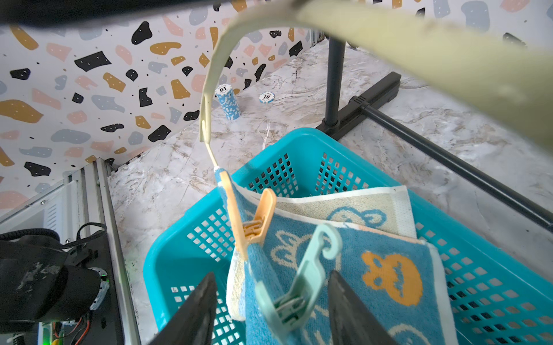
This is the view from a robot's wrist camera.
Operator: Work out how far left or right the teal basket seen at column 500, row 296 is from the claw. Use centimetres. Round it.
Robot: right by 20 centimetres
Operator: How far ahead, along the approach direction, is the teal basket seen at column 500, row 296 from the gripper fingers? Use centimetres. Round it.
Robot: approximately 4 centimetres
